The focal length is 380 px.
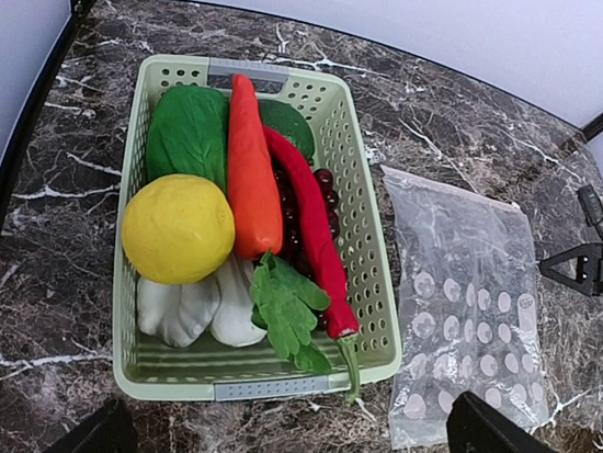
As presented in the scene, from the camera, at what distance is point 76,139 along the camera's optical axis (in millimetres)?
340

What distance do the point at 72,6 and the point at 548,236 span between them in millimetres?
847

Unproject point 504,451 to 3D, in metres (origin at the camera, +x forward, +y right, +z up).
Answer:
(0.065, 0.045, -0.049)

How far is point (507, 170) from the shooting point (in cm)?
55.5

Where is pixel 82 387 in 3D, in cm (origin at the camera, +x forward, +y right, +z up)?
(25.7, -18.1, -13.6)

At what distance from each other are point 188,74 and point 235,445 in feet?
1.121

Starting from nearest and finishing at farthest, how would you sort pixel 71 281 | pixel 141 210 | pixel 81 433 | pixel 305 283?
pixel 81 433 < pixel 141 210 < pixel 305 283 < pixel 71 281

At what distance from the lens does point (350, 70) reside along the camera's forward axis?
1.692ft

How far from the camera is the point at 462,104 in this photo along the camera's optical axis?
0.584 metres

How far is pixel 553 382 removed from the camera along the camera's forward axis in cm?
42.0

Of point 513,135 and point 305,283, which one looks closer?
point 305,283

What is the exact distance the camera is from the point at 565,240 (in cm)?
54.7

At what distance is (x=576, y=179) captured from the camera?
0.651m

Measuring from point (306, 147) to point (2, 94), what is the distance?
346 millimetres

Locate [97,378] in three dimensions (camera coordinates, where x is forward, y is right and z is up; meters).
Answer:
(0.264, -0.169, -0.128)

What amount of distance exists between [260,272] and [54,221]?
0.225 metres

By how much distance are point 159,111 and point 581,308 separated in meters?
0.672

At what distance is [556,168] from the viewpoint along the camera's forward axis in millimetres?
629

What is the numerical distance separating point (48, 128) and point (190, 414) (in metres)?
0.323

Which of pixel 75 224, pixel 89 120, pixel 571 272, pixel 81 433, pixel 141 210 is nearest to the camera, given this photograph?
pixel 81 433

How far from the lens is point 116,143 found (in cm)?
35.4

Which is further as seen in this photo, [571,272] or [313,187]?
[571,272]

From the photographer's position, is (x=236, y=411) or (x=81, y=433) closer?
(x=81, y=433)
